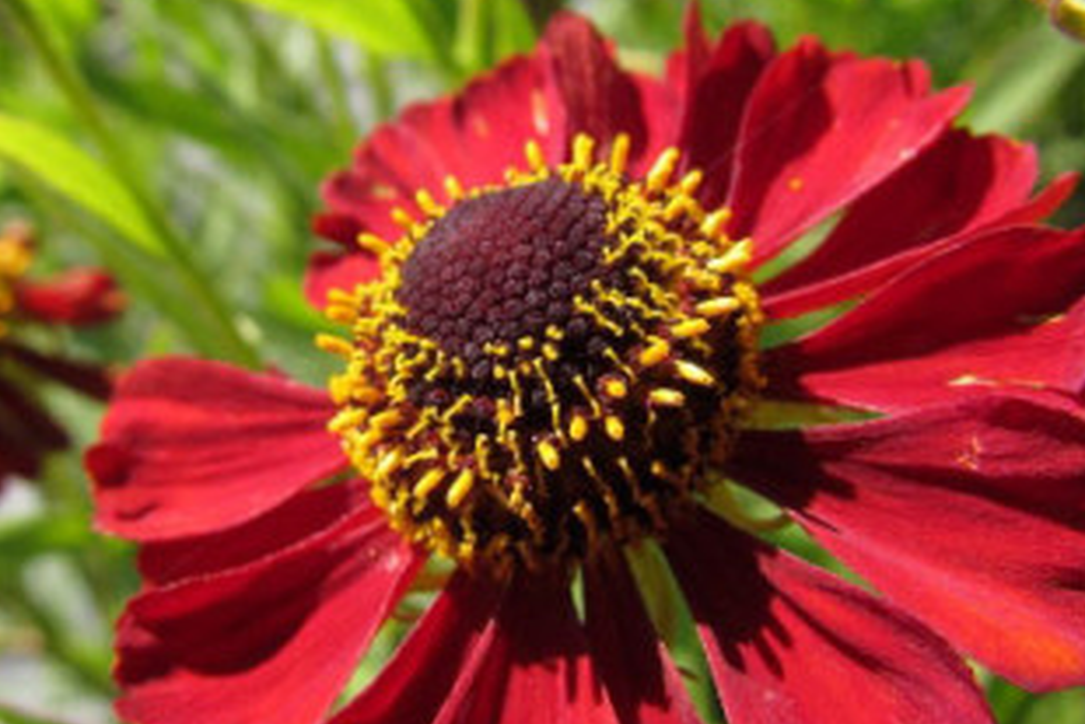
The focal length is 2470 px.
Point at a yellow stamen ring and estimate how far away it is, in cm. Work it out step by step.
Position in the image: (547, 358)
Edges: (372, 494), (729, 218)
Span in the image = √((729 - 372)² + (494 - 218)²) = 451 px
Actual span ≈ 2.2 cm
Depth = focal length × actual span / span in the image = 2470 × 2.2 / 451 = 12.0 cm
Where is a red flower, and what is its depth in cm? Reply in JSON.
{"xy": [607, 459], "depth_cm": 11.7}
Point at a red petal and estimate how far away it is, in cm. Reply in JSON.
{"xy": [978, 526], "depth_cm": 11.3}
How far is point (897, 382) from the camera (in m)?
0.120
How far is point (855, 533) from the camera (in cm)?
11.7
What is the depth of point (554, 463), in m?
0.114
